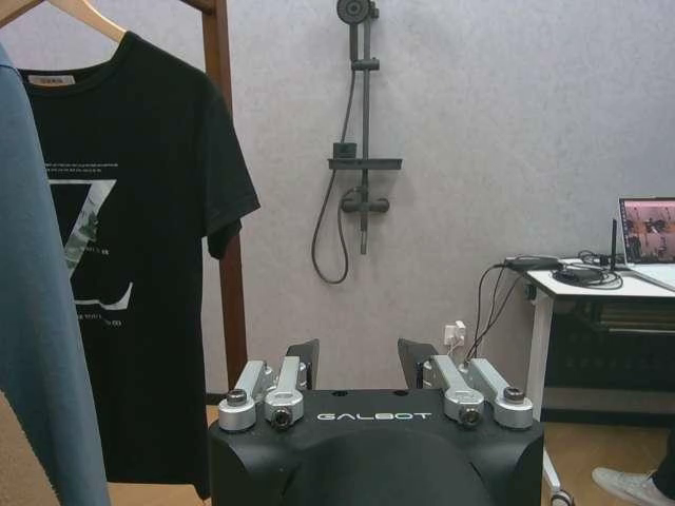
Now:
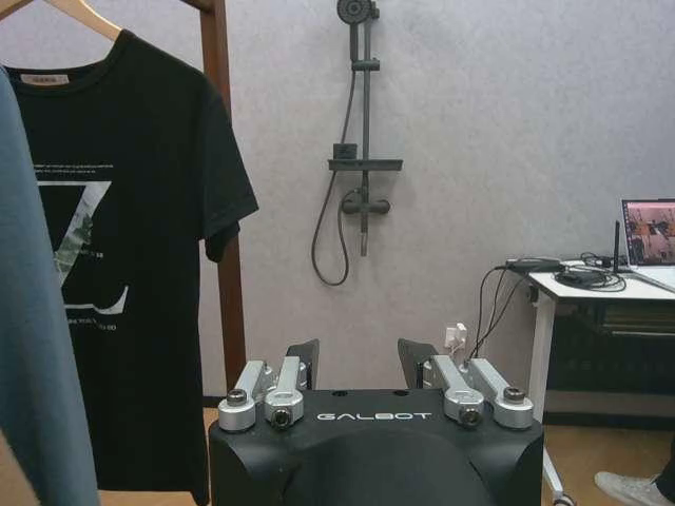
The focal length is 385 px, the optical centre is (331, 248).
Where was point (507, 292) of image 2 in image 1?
[506, 290]
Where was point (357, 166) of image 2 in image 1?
[356, 165]
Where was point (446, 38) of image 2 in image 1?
[445, 38]
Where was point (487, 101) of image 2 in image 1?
[486, 101]
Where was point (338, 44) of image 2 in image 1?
[338, 44]
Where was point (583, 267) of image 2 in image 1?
[581, 265]
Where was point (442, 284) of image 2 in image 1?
[441, 282]
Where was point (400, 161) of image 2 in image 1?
[399, 160]
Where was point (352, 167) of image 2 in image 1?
[352, 166]
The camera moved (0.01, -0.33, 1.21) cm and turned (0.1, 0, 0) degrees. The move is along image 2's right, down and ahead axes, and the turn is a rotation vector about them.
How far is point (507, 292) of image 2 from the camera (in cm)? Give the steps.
Match in image 1: (506, 290)
Lens distortion: small
Corrected for the turn = (506, 290) rotated by (-0.1, 0, 0) degrees = (506, 291)
Parallax in x = 506 - 507 = -1 px, too small to triangulate
Depth ~ 160.8 cm
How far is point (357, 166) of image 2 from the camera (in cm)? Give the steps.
Match in image 1: (356, 165)
Lens distortion: small
Corrected for the turn = (356, 165) rotated by (-0.1, 0, 0) degrees = (356, 166)
Parallax in x = 356 - 357 = -1 px, too small to triangulate
Depth ~ 145.6 cm
